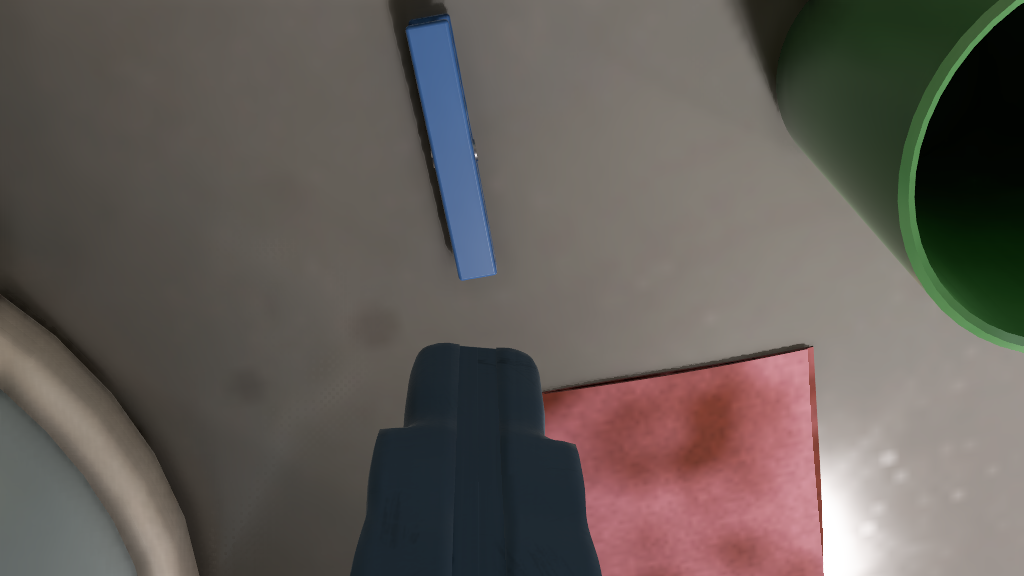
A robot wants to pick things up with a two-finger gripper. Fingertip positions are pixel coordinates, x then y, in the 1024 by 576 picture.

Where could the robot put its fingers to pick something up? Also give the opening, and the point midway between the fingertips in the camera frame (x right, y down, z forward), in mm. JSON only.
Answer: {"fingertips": [[392, 160], [516, 139]], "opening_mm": 34, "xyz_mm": [-16, -38, 263]}

